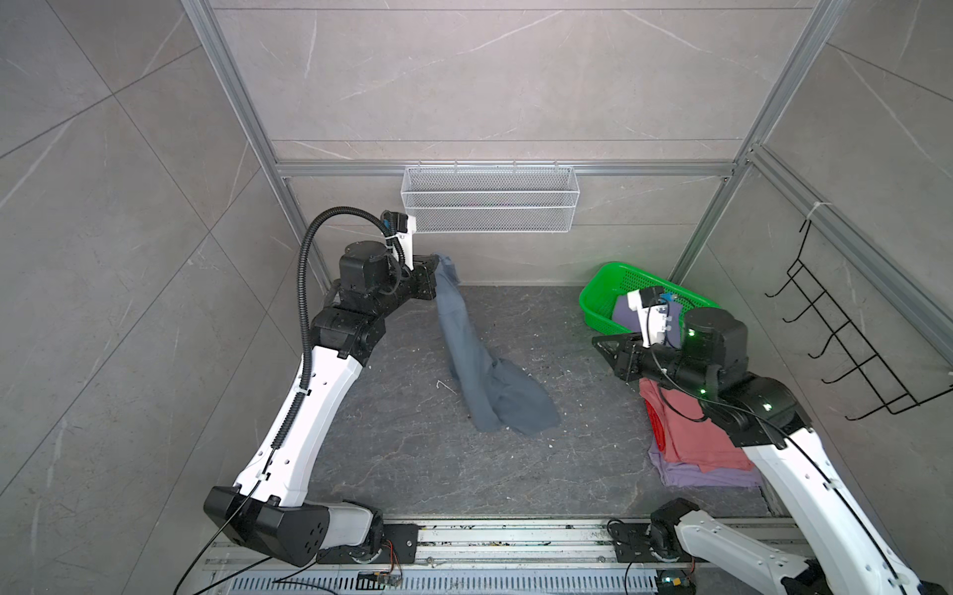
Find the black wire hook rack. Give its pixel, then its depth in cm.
(894, 396), 59.4 cm
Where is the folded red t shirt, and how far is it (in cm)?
(654, 415), 88.8 cm
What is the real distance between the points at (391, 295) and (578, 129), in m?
0.637
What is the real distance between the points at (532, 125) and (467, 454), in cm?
80.2
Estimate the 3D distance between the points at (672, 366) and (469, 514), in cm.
54.8
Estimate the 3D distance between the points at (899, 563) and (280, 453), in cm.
66.2
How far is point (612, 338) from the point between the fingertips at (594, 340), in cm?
5.6
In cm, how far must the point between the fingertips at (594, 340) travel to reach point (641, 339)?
10.8
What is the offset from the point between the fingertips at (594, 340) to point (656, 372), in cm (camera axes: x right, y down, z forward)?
5.7, 4.0, -11.6
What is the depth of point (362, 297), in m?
0.499
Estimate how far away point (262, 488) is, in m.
0.389
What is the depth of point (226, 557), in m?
0.742
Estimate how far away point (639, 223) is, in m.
1.075
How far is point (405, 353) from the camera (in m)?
1.061
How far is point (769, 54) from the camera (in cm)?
76.1
